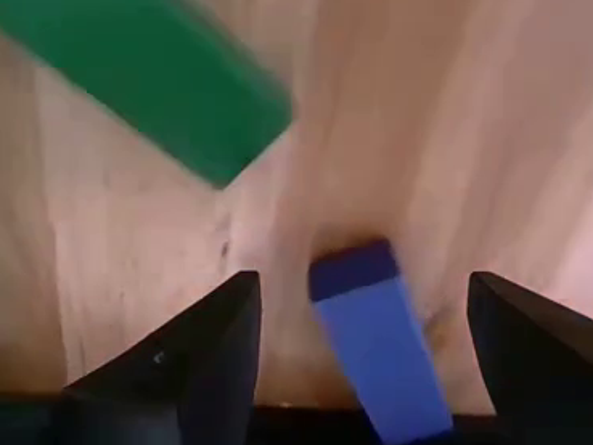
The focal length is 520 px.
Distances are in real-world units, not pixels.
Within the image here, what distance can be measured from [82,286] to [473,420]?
0.14m

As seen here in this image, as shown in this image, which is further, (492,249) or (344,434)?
(344,434)

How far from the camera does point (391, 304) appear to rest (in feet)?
0.46

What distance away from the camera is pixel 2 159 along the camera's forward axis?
0.407 ft

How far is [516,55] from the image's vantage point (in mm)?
110

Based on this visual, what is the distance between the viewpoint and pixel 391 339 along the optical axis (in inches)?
5.79

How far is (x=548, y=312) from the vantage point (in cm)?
8.4

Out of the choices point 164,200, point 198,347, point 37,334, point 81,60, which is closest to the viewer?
point 198,347

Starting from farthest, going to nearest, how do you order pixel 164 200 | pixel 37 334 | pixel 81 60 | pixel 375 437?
pixel 375 437 > pixel 37 334 > pixel 164 200 > pixel 81 60

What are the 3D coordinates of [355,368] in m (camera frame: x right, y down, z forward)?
(0.018, 0.043, 0.153)

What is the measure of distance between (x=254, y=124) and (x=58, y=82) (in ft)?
0.14

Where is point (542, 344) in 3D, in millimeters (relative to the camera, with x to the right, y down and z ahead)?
(37, 18, 77)

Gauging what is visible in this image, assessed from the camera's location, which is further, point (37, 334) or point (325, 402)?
point (325, 402)

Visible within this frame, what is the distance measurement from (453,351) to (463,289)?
3.0 cm

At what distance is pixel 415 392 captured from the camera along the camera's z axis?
6.41 inches

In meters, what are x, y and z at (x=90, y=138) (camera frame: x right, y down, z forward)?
(-0.047, -0.019, 0.121)

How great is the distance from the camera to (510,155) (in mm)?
126

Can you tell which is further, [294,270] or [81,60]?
[294,270]

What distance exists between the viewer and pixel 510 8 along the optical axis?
0.340 feet

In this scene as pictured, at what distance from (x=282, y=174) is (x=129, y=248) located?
0.155 ft

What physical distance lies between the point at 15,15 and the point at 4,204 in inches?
2.11

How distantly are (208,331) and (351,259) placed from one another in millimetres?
70

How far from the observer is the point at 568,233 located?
0.14 m
